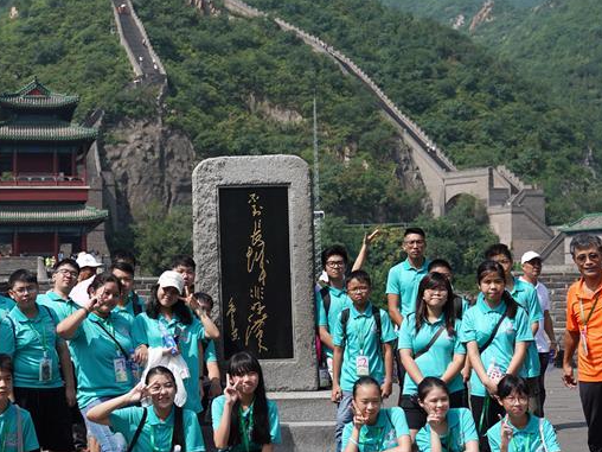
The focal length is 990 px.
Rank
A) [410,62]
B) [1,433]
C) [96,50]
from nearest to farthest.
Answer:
[1,433], [96,50], [410,62]

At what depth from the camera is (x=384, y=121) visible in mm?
61820

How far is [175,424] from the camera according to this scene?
476 centimetres

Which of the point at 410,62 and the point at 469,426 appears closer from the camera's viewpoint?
the point at 469,426

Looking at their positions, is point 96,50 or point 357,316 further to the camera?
point 96,50

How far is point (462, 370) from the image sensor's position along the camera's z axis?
5463mm

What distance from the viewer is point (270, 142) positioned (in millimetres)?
58819

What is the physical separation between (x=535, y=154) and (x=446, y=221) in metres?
15.8

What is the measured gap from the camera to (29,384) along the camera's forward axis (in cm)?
540

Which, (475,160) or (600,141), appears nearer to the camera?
(475,160)

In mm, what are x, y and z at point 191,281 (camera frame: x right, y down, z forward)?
(-685, 348, 6173)

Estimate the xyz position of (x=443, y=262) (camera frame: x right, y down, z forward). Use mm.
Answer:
(861, 223, 6083)

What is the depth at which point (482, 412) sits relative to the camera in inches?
217

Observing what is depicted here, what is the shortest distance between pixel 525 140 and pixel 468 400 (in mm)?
63060

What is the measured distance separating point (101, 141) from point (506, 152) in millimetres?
27229

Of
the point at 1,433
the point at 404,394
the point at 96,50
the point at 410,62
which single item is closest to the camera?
the point at 1,433

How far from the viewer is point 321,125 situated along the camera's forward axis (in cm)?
6173

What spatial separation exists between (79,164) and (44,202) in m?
2.59

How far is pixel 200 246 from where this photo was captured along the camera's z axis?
21.2 ft

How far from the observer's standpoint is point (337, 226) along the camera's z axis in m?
51.5

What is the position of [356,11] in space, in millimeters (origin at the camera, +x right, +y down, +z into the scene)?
(4351, -17052, 79441)

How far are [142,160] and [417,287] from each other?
4835 cm

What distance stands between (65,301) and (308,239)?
163 centimetres
